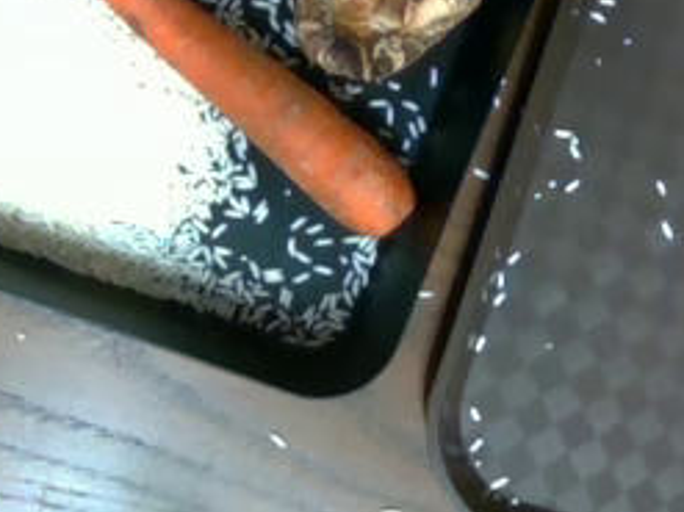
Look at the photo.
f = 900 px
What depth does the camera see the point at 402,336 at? 29.8 cm.
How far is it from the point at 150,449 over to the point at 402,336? Around 9.5 cm.
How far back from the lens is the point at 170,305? It's about 31.2 cm away.
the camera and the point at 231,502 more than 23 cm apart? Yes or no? Yes
